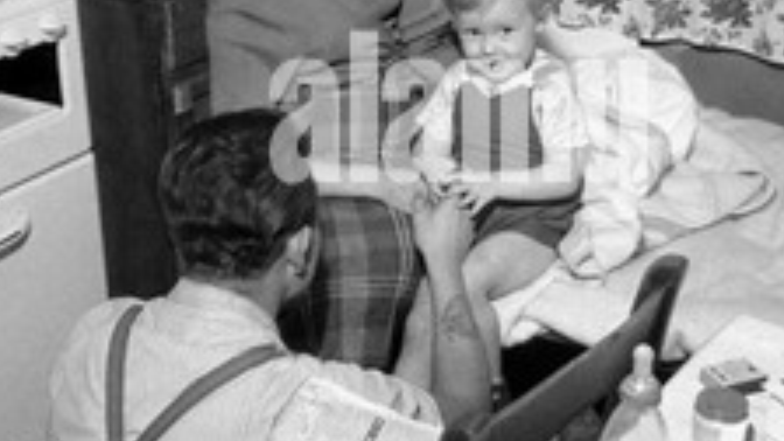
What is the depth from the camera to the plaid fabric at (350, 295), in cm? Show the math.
Opposite edges: (379, 201), (332, 361)
Actual size across the line of sight ≈ 27.2 cm
Size in the image = √((379 - 332)² + (361 - 201)²) = 167 px
Focal length ≈ 1480 px
Distance from the camera = focal length · actual size / size in the image = 1480 · 27.2 / 167 = 241.1 cm
